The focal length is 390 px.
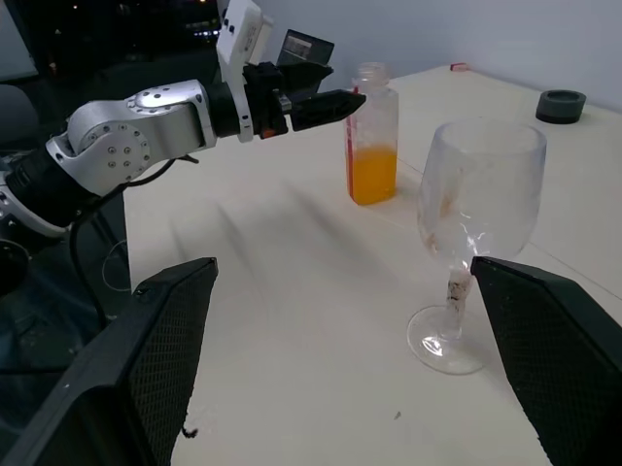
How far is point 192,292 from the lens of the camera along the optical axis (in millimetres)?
84

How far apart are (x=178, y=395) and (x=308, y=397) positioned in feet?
0.733

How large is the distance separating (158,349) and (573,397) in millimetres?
73

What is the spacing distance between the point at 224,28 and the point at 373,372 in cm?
29.1

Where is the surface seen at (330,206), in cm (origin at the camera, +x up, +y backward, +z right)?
(3.2, -46.9, 2.9)

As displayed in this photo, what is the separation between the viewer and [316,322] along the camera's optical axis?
1.087 feet

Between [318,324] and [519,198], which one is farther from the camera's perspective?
[318,324]

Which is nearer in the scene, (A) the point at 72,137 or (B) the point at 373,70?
(A) the point at 72,137

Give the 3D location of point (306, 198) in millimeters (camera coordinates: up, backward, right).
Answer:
(43, -487, -1)

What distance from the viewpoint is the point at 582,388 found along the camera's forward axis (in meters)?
0.064

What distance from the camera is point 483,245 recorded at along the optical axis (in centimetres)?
22.0

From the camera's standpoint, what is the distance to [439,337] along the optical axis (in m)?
0.308

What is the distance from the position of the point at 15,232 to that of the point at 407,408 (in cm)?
32.3

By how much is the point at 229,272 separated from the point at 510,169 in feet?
0.911

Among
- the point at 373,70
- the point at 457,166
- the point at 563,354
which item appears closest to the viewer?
the point at 563,354

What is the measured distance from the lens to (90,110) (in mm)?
294

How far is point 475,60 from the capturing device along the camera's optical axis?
80.2 cm

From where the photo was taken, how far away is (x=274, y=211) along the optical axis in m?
0.472

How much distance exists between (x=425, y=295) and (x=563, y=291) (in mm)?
281

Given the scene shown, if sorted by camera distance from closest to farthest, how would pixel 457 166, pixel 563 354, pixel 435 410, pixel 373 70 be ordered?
1. pixel 563 354
2. pixel 457 166
3. pixel 435 410
4. pixel 373 70

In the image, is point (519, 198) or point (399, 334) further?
point (399, 334)

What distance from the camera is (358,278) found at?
369mm

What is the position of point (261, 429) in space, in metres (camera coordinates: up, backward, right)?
(-0.136, -0.262, -0.031)
